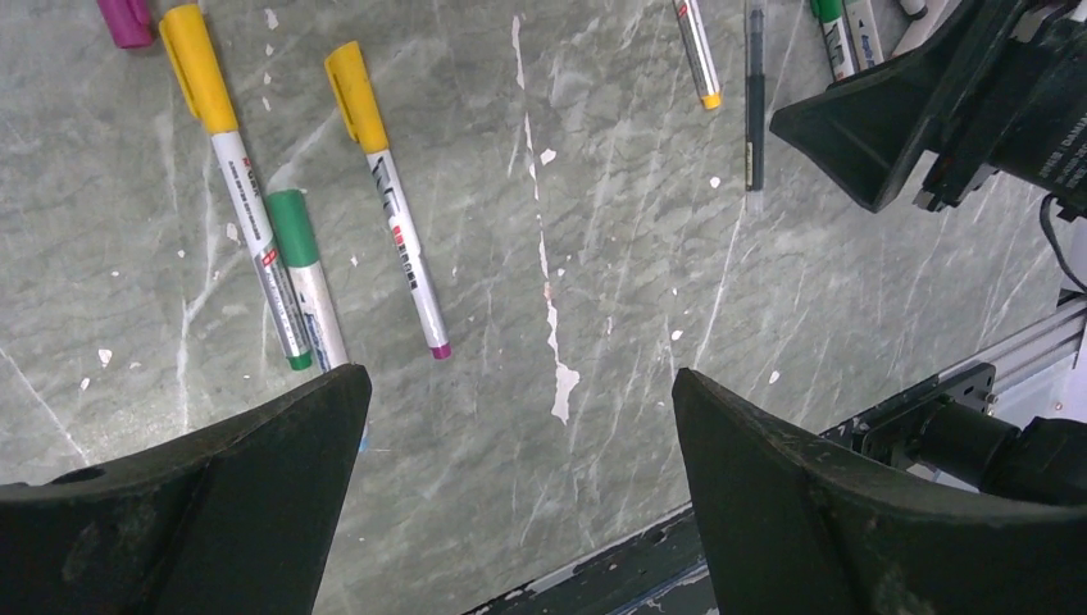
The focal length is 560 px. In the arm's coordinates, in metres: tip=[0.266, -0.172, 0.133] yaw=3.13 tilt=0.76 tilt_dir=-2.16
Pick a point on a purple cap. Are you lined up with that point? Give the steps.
Purple cap: pixel (130, 31)
Where the gripper would land if it went straight down: (407, 285)
Error right in the image ≈ -0.090 m
Error up in the image ≈ 0.097 m
Image right, in the arm's axes = (cos(yaw), sin(yaw)) = (cos(3.13), sin(3.13)) = (-1.000, 0.012)
Image up, in the arm's axes = (-sin(yaw), cos(yaw)) = (-0.012, -1.000)
Move = error right × image right + error up × image up = -0.090 × (-1.000, 0.012) + 0.097 × (-0.012, -1.000) = (0.089, -0.098) m
Goal = tip + move = (0.266, -0.172) + (0.089, -0.098) = (0.355, -0.270) m
Distance to move = √(0.089² + (-0.098)²) = 0.132 m
Lined up (within 0.02 m)? 0.132 ≥ 0.02, so no
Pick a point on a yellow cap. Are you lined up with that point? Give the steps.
Yellow cap: pixel (182, 28)
Where the gripper would land if it went straight down: (407, 285)
Error right in the image ≈ -0.074 m
Error up in the image ≈ 0.099 m
Image right, in the arm's axes = (cos(yaw), sin(yaw)) = (cos(3.13), sin(3.13)) = (-1.000, 0.012)
Image up, in the arm's axes = (-sin(yaw), cos(yaw)) = (-0.012, -1.000)
Move = error right × image right + error up × image up = -0.074 × (-1.000, 0.012) + 0.099 × (-0.012, -1.000) = (0.073, -0.100) m
Goal = tip + move = (0.266, -0.172) + (0.073, -0.100) = (0.339, -0.272) m
Distance to move = √(0.073² + (-0.100)²) = 0.124 m
Lined up (within 0.02 m)? 0.124 ≥ 0.02, so no
